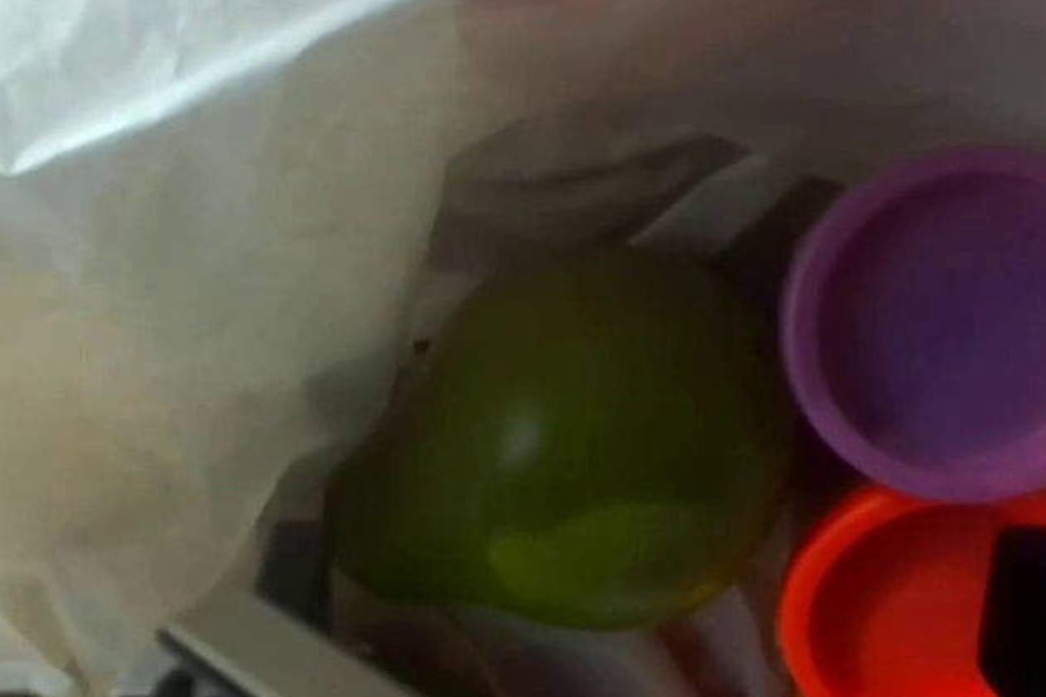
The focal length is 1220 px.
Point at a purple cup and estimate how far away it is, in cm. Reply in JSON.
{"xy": [975, 322], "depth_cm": 17.3}
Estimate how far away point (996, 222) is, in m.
0.168
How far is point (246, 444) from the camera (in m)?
0.186
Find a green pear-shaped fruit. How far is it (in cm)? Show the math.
Location: (576, 439)
Edges: (384, 412), (790, 460)
Size in pixels = √((790 − 384)² + (460 − 412)²) = 409 px
Actual size ≈ 6.5 cm
Distance = focal length × actual size / size in pixels = 1220 × 6.5 / 409 = 19.4 cm
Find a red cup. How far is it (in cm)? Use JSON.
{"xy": [885, 622], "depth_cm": 19.8}
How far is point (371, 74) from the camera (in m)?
0.137
